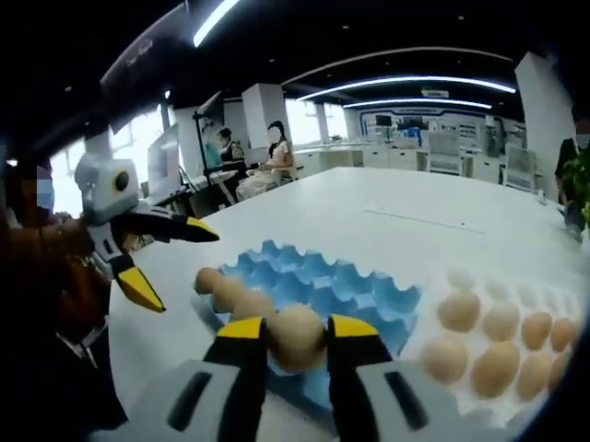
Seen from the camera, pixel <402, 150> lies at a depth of 212 cm.
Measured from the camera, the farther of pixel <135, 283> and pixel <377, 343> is pixel <135, 283>.
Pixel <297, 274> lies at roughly 21 cm from the camera.
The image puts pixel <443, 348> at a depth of 9 cm.
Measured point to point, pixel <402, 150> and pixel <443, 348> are 263 cm apart.
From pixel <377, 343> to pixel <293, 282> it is 15 cm.
